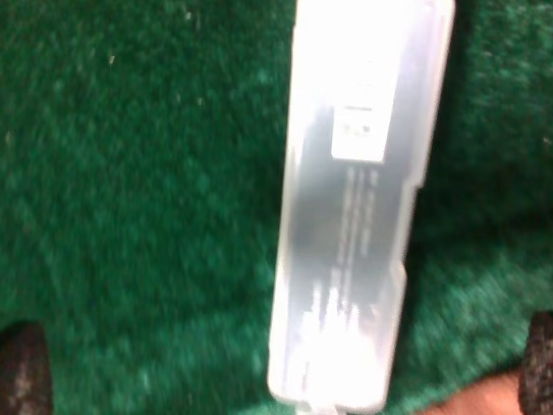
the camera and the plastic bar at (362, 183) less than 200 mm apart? Yes.
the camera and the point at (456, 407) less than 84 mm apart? No.
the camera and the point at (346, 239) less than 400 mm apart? Yes.
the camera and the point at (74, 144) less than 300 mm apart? Yes.
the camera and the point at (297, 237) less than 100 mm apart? No.
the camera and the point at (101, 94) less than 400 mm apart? Yes.
